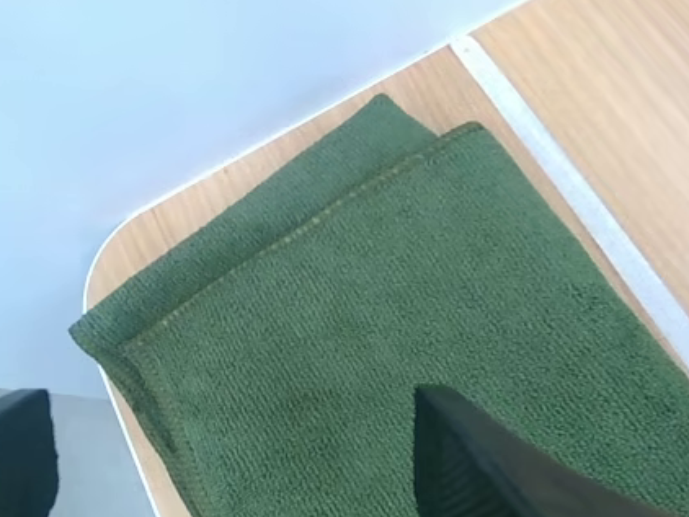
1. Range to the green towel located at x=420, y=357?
23.5 centimetres
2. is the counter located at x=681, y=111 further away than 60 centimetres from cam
no
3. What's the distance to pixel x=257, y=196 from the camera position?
25.8 centimetres
